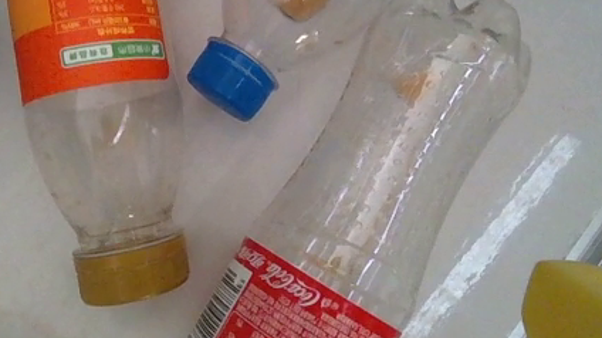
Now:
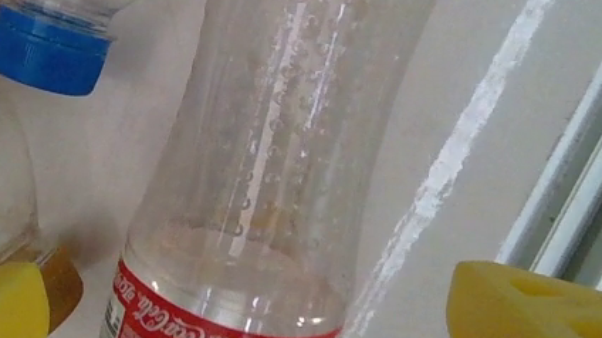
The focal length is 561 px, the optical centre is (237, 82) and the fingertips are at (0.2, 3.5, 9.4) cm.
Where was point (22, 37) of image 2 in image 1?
[226, 60]
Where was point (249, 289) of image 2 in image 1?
[355, 271]
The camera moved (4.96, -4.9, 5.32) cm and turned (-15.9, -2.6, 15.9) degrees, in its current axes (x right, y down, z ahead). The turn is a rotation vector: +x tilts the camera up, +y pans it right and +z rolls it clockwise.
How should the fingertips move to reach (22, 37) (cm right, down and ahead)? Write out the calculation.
In image 1: (226, 60)
Lens distortion: small
Without the rotation = (226, 60) rotated by (15.9, 2.6, -15.9) degrees = (223, -99)
Parallax in x = 223 − 22 = 201 px
Pixels from centre = 223 − 237 = -14 px
Depth = (focal length × move right − pixels from centre × move ahead) / parallax = (561 × 4.96 − (-14) × 5.32) / 201 = (2782.56 − (-74.48)) / 201 = 2857.04 / 201 = 14.2 cm
Right of the camera = (x − centre x) × depth / focal length = (22 − 237) × 14.2 / 561 = -5.4 cm
Down from the camera = (y − centre y) × depth / focal length = (37 − 82) × 14.2 / 561 = -1.1 cm
From the fingertips = (right, down, depth) − fingertips = (-5.4, -1.1, 14.2) − (0.2, 3.5, 9.4) = (-5.6, -4.6, 4.8) cm
Between the fingers? no
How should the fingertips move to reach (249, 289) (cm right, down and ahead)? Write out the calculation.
In image 1: (355, 271)
Lens distortion: small
Without the rotation = (355, 271) rotated by (15.9, 2.6, -15.9) degrees = (401, 71)
Parallax in y = 71 − 289 = -218 px
Pixels from centre = 71 − 82 = -11 px
Depth = (focal length × move down − pixels from centre × move ahead) / parallax = (561 × (-4.9) − (-11) × 5.32) / (-218) = (-2748.9 − (-58.52)) / (-218) = -2690.38 / (-218) = 12.3 cm
Right of the camera = (x − centre x) × depth / focal length = (249 − 237) × 12.3 / 561 = 0.3 cm
Down from the camera = (y − centre y) × depth / focal length = (289 − 82) × 12.3 / 561 = 4.5 cm
From the fingertips = (right, down, depth) − fingertips = (0.3, 4.5, 12.3) − (0.2, 3.5, 9.4) = (0.1, 1.0, 2.9) cm
Between the fingers? no
